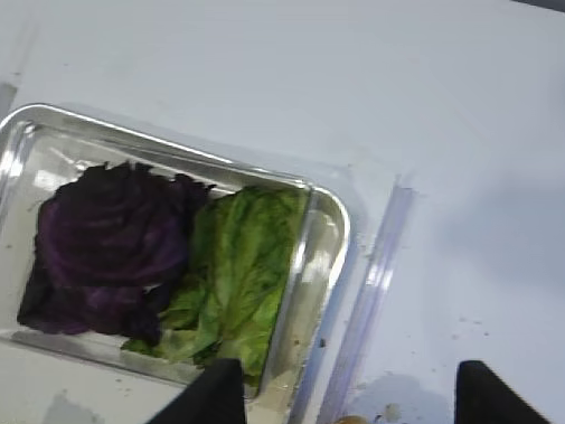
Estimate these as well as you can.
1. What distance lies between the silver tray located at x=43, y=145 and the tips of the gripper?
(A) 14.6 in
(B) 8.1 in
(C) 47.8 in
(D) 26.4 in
A
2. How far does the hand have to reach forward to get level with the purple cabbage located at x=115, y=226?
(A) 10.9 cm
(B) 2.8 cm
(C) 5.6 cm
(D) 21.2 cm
D
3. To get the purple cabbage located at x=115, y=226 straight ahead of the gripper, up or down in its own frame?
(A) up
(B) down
B
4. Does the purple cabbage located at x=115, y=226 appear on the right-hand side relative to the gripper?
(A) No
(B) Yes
A
